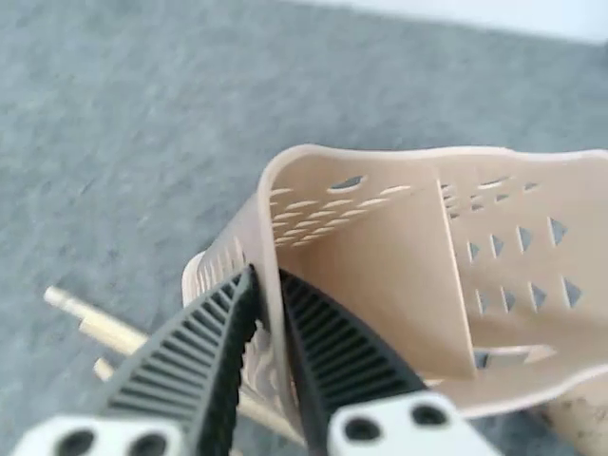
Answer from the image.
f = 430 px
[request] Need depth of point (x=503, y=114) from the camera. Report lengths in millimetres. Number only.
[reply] 390
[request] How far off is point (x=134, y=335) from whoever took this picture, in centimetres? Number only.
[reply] 27
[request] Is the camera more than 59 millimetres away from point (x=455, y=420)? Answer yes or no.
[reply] Yes
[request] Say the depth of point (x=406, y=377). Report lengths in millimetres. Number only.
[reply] 88
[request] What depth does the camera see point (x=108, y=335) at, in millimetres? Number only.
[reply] 266
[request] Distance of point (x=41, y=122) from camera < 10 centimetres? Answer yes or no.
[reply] No
